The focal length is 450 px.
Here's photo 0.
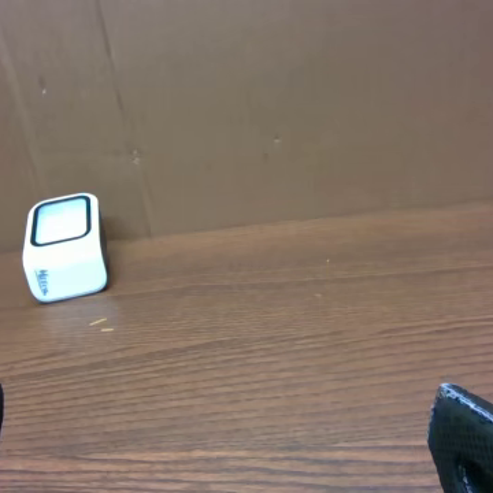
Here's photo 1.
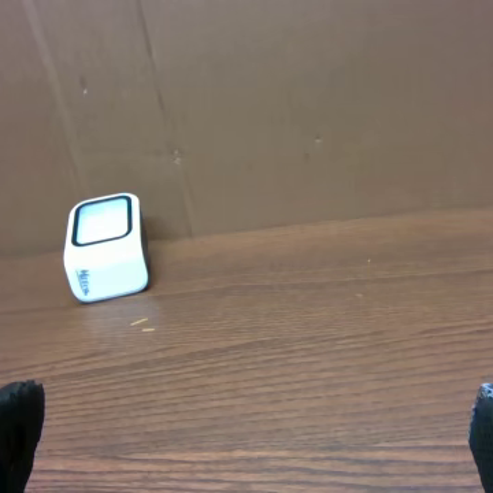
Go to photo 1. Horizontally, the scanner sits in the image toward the left.
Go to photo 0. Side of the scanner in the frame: left.
